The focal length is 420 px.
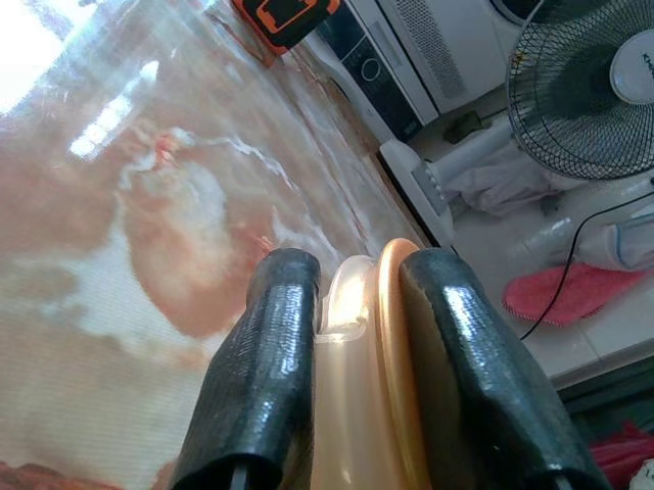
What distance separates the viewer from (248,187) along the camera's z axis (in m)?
0.23

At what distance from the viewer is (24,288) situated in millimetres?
100

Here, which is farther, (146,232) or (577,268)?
(577,268)

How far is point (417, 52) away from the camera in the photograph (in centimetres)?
88.0

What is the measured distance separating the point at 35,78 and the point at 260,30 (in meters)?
0.32

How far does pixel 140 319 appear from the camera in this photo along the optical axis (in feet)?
0.41

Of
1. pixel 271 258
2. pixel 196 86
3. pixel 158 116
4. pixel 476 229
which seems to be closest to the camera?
pixel 271 258

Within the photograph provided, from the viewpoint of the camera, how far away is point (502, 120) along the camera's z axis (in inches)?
28.49

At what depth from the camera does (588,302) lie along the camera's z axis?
0.76m

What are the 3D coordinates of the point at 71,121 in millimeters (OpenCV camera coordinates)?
(-89, -43, 142)

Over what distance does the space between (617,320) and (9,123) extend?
0.91 metres

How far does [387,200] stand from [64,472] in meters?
0.51

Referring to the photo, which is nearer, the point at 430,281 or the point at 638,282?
the point at 430,281

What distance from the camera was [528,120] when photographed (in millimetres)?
659

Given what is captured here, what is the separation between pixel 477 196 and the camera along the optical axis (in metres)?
0.93

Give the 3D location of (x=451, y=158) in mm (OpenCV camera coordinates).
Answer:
(231, -166, 781)

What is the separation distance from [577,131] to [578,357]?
1.354 feet

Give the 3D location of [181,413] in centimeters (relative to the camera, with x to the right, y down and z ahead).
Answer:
(-4.3, 4.9, 11.9)

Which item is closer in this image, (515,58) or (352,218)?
(352,218)

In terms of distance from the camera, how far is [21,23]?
147mm

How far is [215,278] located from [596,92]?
675mm

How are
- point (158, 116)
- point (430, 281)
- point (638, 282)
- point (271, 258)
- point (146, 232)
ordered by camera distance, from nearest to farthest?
point (430, 281), point (271, 258), point (146, 232), point (158, 116), point (638, 282)

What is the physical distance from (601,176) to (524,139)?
13.4cm
